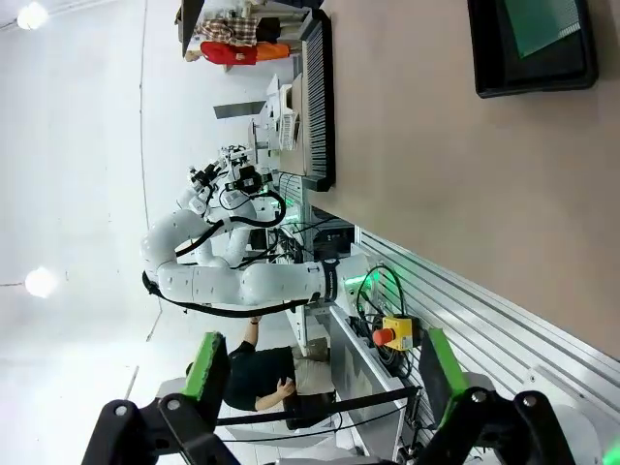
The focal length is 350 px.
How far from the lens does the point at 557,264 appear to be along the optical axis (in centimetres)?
25.2

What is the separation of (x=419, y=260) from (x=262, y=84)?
504.5cm

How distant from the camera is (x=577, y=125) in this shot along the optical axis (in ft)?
0.691

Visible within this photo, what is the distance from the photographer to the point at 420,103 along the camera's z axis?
449 millimetres

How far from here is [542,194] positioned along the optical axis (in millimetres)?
263

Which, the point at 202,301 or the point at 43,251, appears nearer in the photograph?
the point at 202,301

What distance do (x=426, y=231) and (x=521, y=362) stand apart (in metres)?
0.265

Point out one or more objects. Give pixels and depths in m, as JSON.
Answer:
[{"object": "PCB", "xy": [550, 22], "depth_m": 0.194}, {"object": "tray", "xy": [550, 72], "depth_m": 0.213}]

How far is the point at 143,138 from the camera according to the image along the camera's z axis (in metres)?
4.706

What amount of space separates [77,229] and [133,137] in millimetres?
1731

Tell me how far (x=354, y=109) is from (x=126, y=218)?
5.223 metres

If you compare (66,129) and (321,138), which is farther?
(66,129)

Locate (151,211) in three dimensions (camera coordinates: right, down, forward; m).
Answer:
(-2.504, -0.451, 5.066)

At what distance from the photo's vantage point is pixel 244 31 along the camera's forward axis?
3.475m

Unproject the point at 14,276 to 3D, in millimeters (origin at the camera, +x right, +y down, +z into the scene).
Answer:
(-5171, 628, 4451)

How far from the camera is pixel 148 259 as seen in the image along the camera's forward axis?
985 mm

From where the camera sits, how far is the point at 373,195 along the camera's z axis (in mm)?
650

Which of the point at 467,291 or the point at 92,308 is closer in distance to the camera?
the point at 467,291
